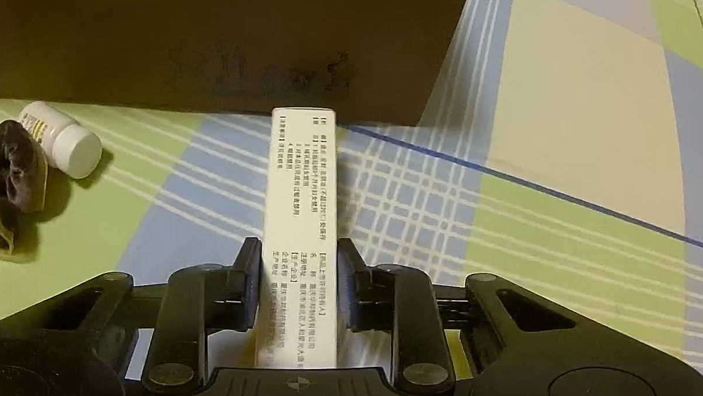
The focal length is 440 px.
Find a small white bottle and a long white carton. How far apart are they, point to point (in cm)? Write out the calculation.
Small white bottle: pixel (71, 148), depth ≈ 18.9 cm
Long white carton: pixel (297, 318), depth ≈ 12.2 cm
Offset across the image ≈ 12.0 cm
Depth offset = 18.9 - 12.2 = 6.7 cm
Distance = √(offset across the image² + depth offset²) = √(12.0² + 6.7²) = 13.7 cm
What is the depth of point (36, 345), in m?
0.057
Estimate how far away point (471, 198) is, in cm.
20.1
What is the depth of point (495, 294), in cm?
8.1
